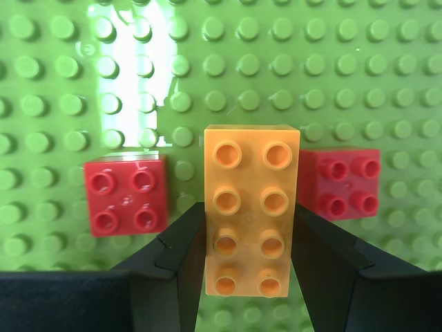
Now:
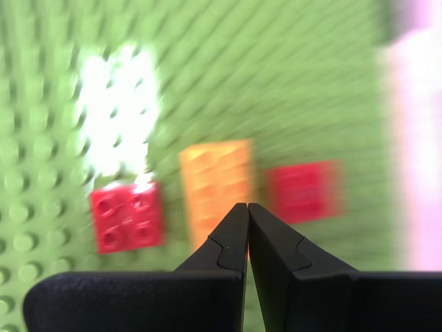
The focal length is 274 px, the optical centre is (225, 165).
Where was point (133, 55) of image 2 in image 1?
out of view
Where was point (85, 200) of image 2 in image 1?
[81, 171]
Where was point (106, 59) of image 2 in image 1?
out of view
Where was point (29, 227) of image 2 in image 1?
[17, 196]
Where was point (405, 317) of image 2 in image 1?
on the gripper
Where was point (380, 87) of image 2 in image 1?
out of view
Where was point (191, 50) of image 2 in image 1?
out of view
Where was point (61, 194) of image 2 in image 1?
[54, 161]
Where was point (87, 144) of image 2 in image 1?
[85, 103]
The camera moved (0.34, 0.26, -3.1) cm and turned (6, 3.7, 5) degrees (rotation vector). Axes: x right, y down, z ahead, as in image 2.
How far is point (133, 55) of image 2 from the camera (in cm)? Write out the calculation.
Match in image 1: out of view, so can't triangulate
Depth by eye ≈ 16.1 cm
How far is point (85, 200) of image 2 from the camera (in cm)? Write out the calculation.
Match in image 1: (81, 171)
Lens distortion: small
Corrected for the turn = (81, 171) rotated by (-6, -3.7, -5) degrees = (58, 215)
Disparity in x = 58 − 85 = -27 px
Pixels from centre = 58 − 225 = -167 px
Depth = (focal length × move right − pixels from centre × move ahead) / disparity = (274 × 0.34 − (-167) × (-3.1)) / (-27) = (93.16 − 517.7) / (-27) = -424.54 / (-27) = 15.7 cm
